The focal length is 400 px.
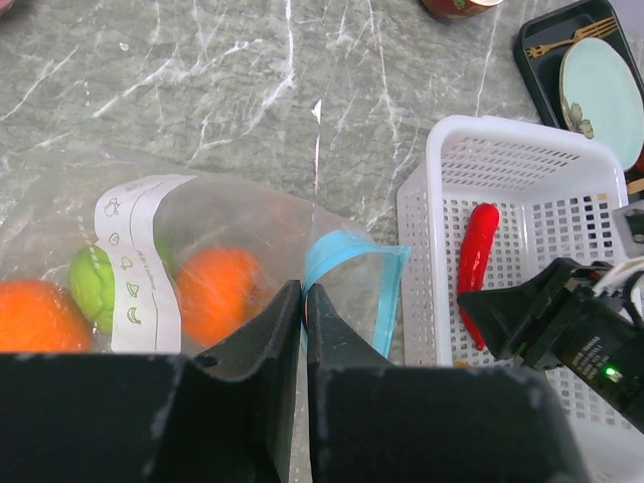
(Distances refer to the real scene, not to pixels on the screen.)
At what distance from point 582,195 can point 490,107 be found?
154 mm

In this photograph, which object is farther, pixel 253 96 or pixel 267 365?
pixel 253 96

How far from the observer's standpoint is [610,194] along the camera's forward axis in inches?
16.41

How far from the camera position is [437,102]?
0.46 metres

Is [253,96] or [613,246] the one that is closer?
[253,96]

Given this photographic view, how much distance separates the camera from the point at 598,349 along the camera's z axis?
0.926 feet

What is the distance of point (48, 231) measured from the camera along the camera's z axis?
28.8 centimetres

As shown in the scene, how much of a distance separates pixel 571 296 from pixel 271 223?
0.819ft

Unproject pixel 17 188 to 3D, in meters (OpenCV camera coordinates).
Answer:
(-0.221, -0.040, 0.284)

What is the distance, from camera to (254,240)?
351mm

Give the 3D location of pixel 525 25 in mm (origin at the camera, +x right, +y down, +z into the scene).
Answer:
(267, -284, 506)

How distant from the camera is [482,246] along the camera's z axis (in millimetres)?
421

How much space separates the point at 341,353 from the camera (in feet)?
0.27

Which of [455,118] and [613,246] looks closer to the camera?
[455,118]

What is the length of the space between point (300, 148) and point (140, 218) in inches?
6.95

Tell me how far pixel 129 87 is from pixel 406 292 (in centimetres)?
31.0

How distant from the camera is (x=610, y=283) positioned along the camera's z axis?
0.28m

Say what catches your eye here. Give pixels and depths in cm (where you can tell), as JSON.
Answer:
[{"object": "narrow teal-blue zipper strip", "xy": [324, 257]}, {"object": "clear soft plastic zip-top bag", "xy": [257, 220]}, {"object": "green apple", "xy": [94, 287], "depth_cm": 24.8}]
